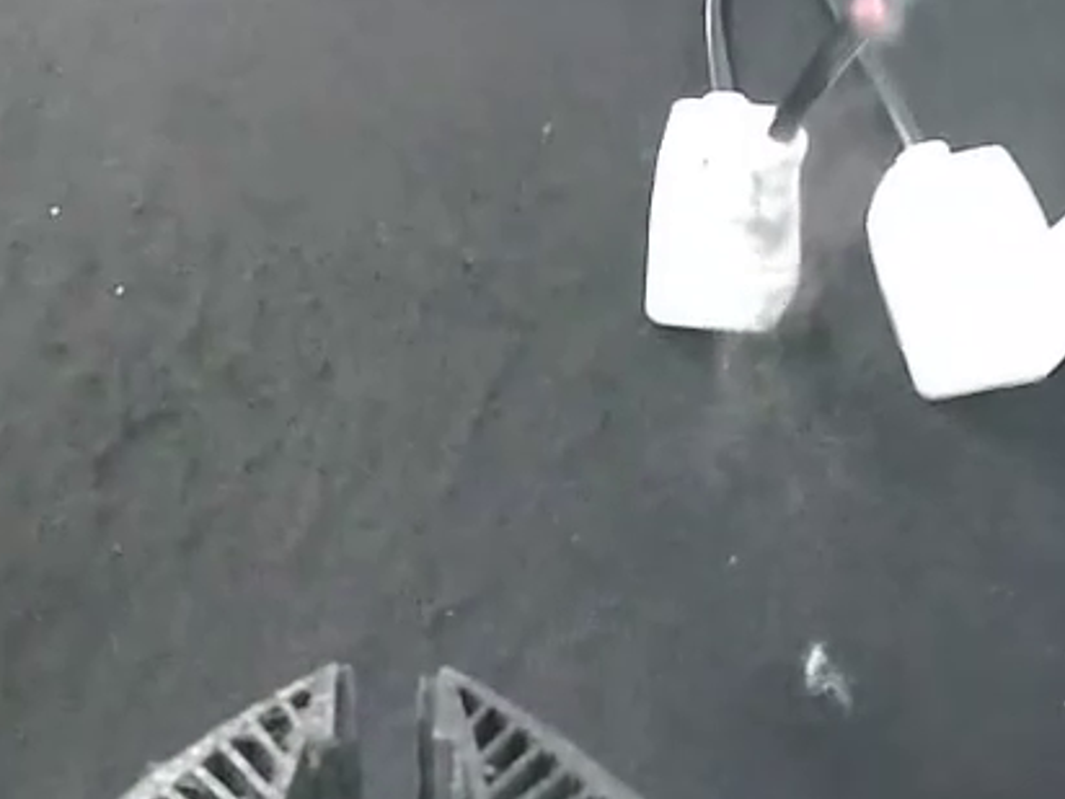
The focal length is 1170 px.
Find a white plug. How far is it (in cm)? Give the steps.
Location: (968, 267)
Edge pixels: (934, 141), (1004, 387)
Apparent size = √((1004 − 934)² + (387 − 141)²) = 256 px
Physical size ≈ 5.7 cm
Depth = focal length × physical size ÷ apparent size = 1170 × 5.7 ÷ 256 = 26.1 cm
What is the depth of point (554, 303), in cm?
26.4
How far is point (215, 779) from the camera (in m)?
0.111
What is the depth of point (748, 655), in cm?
23.3
